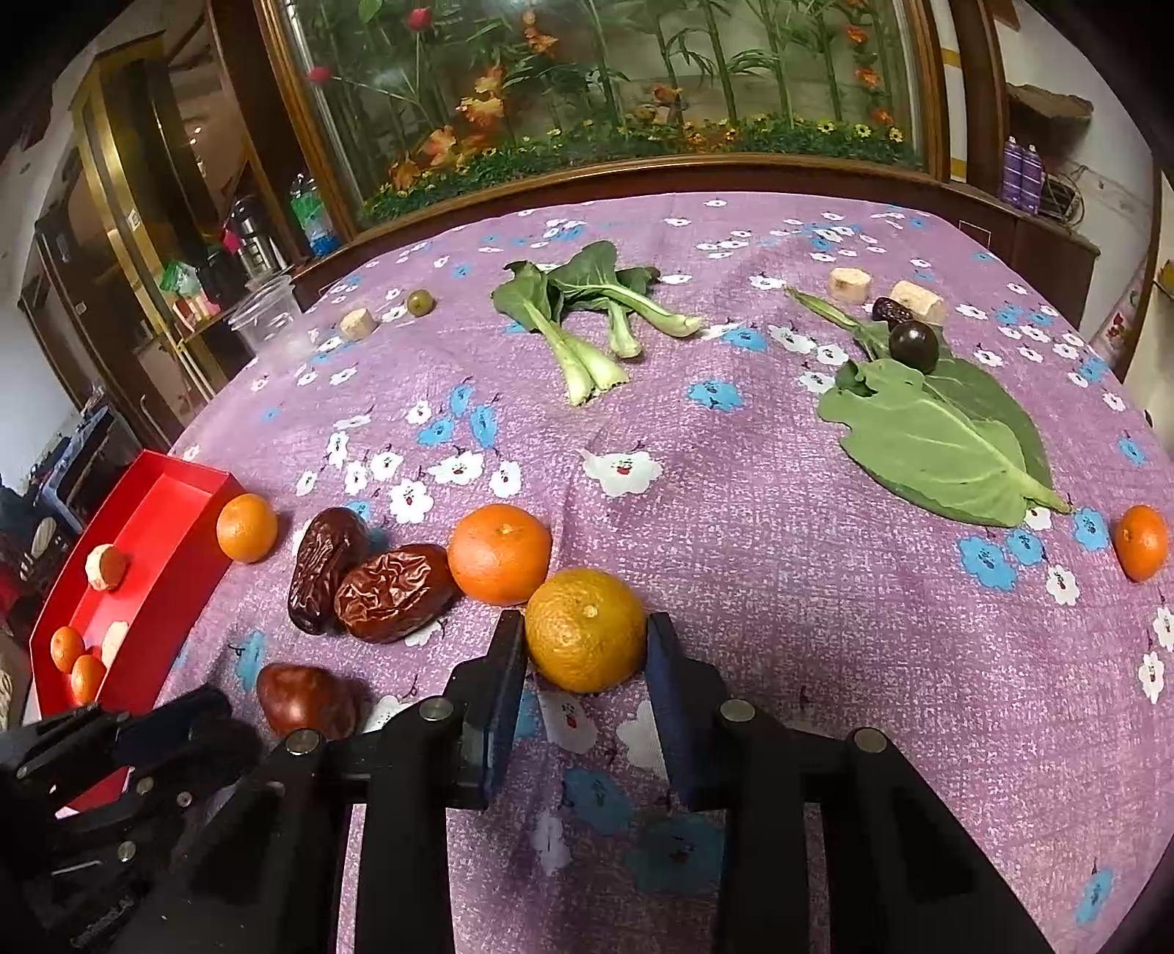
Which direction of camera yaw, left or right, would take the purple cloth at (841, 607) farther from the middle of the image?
left
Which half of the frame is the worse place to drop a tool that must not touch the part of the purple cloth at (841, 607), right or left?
right
